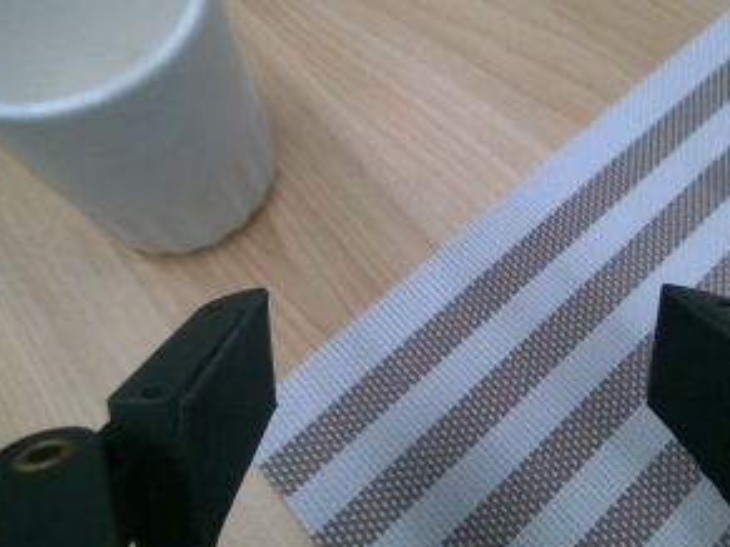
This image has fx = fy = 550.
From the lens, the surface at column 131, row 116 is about 12.0 centimeters away.
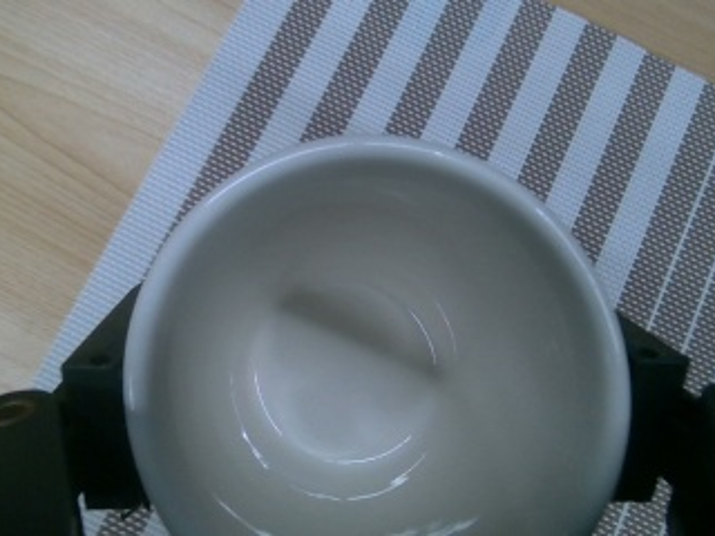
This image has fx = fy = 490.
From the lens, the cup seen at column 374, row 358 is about 11.7 centimeters away.
